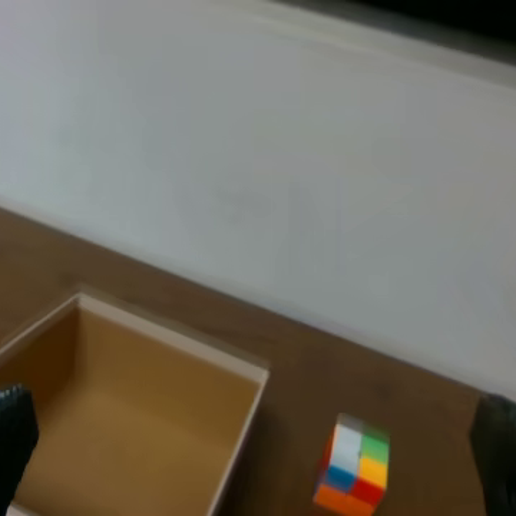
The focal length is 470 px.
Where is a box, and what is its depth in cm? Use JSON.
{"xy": [146, 393], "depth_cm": 43.2}
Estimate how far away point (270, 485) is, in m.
0.41
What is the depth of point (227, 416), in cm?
41.2
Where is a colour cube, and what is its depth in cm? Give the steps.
Pixel: (354, 466)
Endpoints: (323, 458), (386, 478)
Size in the image = √((386 − 323)² + (478 − 458)²) = 66 px
Real size ≈ 5.3 cm
Distance = focal length × real size ÷ size in the image = 470 × 5.3 ÷ 66 = 37.7 cm
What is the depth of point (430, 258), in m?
0.55
